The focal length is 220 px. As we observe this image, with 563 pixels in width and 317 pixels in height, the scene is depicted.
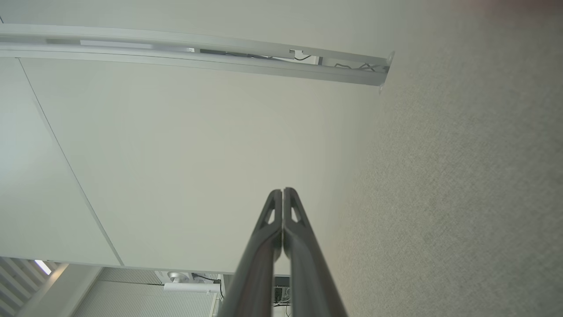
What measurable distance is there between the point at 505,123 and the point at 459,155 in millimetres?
39

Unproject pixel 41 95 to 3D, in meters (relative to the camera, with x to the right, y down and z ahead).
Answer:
(-0.740, -0.247, 0.648)

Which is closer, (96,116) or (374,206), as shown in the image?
(374,206)

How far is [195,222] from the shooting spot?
94.8 centimetres

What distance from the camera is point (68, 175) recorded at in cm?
81.2

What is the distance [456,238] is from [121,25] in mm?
802

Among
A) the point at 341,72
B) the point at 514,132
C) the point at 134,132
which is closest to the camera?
the point at 514,132

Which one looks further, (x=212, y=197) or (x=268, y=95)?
(x=212, y=197)

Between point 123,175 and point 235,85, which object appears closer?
point 235,85

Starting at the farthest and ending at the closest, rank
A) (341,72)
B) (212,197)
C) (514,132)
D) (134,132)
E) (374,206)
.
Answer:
(212,197) → (134,132) → (341,72) → (374,206) → (514,132)

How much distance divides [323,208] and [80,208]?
1.021 m

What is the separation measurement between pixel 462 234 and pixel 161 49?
0.741 m

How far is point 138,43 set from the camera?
23.01 inches

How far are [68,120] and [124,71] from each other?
28.7 centimetres

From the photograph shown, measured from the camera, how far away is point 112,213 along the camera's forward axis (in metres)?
0.926

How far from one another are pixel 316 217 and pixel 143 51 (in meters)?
0.800

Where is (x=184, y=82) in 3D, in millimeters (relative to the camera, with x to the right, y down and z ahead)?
(-270, -266, 624)

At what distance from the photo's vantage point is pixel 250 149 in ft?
2.424

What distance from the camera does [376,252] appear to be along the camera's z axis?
295 millimetres

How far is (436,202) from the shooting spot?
193mm

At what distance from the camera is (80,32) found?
561 mm

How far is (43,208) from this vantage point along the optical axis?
0.909 meters

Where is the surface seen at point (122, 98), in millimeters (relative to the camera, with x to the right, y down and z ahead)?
(-472, -231, 653)
